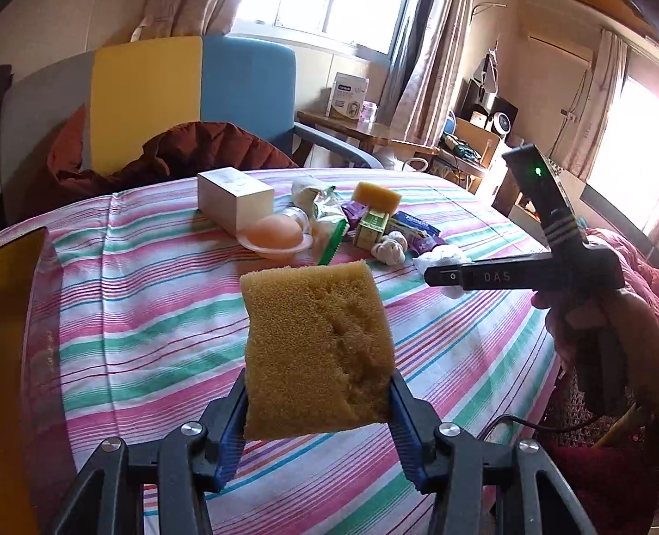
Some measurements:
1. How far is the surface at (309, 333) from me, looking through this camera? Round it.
~0.10 m
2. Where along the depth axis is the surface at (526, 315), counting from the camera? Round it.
~0.31 m
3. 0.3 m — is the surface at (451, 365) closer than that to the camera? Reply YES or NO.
YES
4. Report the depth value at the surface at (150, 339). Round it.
~0.17 m
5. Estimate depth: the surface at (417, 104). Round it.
~1.48 m
